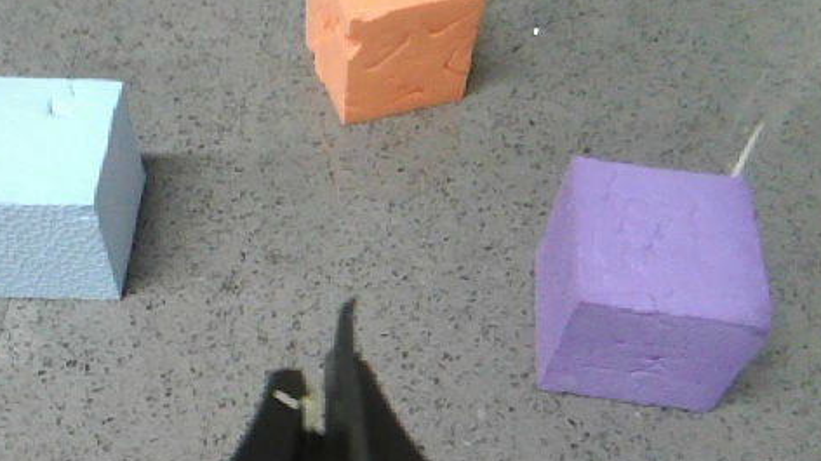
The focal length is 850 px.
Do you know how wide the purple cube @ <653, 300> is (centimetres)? 7.8 centimeters or so.
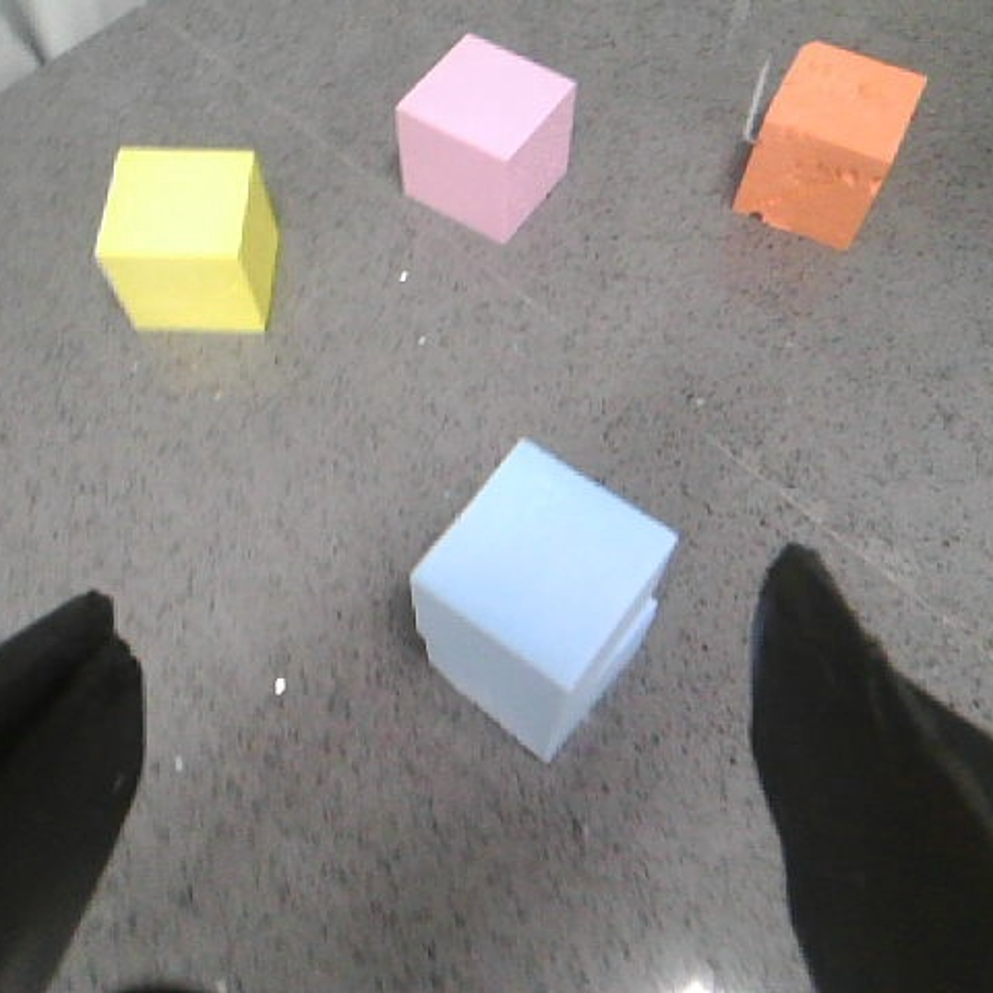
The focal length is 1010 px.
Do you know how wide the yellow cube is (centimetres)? 8.3 centimeters or so.
